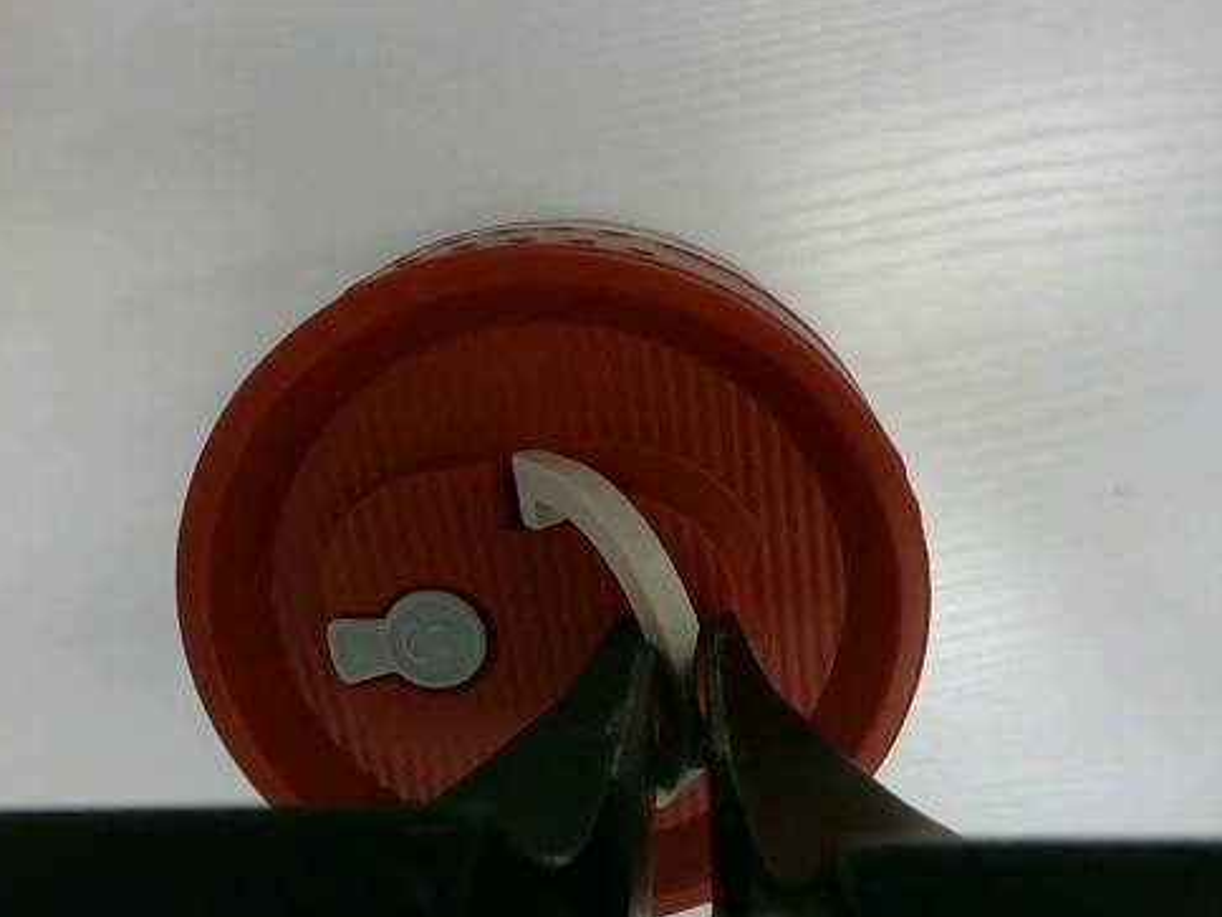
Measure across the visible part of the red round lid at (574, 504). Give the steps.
Real size: about 10.4 cm
Edges: (179, 531), (907, 482)
Apparent size = sqrt((907 - 179)^2 + (531 - 482)^2) = 730 px
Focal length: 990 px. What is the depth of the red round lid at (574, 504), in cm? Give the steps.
Depth = focal length * real size / apparent size = 990 * 10.4 / 730 = 14.1 cm
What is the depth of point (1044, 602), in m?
0.218
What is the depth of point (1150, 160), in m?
0.187
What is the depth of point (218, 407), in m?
0.204
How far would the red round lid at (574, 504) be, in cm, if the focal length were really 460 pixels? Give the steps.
Depth = focal length * real size / apparent size = 460 * 10.4 / 730 = 6.6 cm
